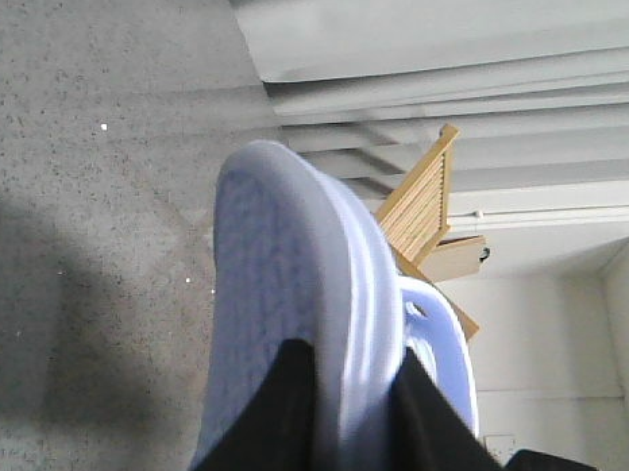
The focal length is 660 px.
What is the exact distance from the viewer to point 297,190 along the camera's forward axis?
5.03 inches

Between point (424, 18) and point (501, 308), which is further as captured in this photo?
point (501, 308)

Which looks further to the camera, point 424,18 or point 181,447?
point 424,18

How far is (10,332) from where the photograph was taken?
0.337 metres

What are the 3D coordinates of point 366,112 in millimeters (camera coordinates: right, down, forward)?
(83, -197, 1054)

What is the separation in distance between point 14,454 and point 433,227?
1.051 metres

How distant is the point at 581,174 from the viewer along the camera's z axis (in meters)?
1.236

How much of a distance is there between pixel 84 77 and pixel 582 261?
160.3cm

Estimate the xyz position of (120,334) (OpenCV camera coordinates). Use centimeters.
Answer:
(-12.9, 6.5, 45.7)

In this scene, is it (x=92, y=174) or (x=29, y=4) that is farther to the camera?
(x=92, y=174)

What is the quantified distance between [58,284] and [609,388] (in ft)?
5.816

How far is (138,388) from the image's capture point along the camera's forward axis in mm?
480

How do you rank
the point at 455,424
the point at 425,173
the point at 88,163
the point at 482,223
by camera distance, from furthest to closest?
1. the point at 482,223
2. the point at 425,173
3. the point at 88,163
4. the point at 455,424

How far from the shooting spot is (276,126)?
100.9 centimetres

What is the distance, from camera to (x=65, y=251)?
15.35 inches

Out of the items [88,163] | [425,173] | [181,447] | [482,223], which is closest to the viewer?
[88,163]

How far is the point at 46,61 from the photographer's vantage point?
14.85 inches

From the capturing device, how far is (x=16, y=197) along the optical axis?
345mm

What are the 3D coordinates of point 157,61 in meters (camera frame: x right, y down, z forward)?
(-0.126, -0.141, 0.540)

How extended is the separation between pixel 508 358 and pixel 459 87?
1.167 meters

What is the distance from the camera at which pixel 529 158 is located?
3.831 ft

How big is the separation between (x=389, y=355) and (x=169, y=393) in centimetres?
46.3

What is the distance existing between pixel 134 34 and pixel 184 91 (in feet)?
0.354
